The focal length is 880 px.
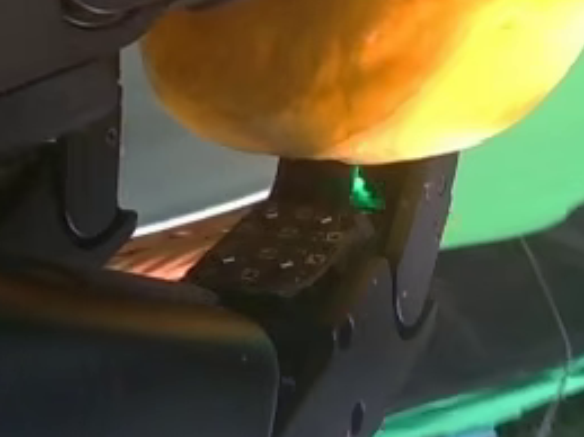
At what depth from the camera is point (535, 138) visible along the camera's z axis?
0.528 m

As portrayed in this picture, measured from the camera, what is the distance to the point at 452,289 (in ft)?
3.260

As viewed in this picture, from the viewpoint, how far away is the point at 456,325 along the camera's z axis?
98.1 cm

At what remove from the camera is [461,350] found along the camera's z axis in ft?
3.195
